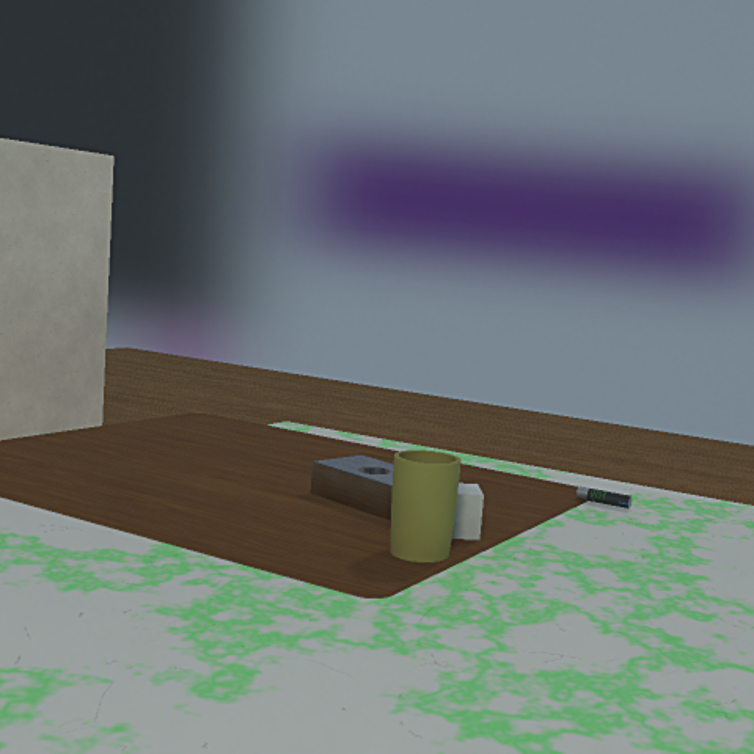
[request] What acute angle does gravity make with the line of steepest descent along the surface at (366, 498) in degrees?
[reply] 0
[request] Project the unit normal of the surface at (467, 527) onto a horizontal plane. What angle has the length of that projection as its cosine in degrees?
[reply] 0
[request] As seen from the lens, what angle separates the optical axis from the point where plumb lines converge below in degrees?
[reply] 82
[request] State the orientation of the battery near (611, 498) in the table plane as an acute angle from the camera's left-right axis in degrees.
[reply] 31
